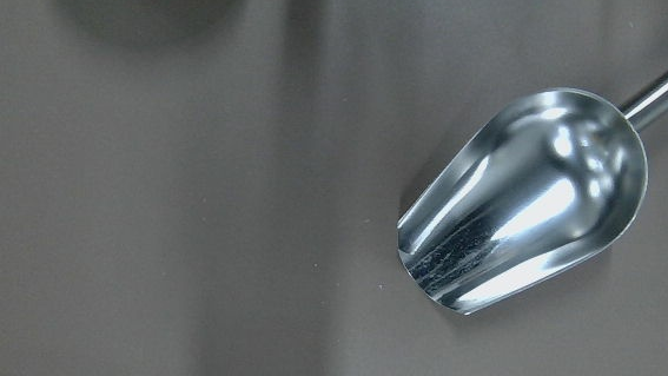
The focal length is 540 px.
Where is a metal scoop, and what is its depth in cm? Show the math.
Pixel: (530, 202)
Endpoints: (554, 90), (625, 230)
Size in pixels = sqrt((625 - 554)**2 + (230 - 90)**2) = 157 px
True size ~ 8.7 cm
Depth = focal length * true size / size in pixels = 540 * 8.7 / 157 = 29.9 cm
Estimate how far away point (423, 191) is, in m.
0.346
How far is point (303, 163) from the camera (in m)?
0.349
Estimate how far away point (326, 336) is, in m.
0.351
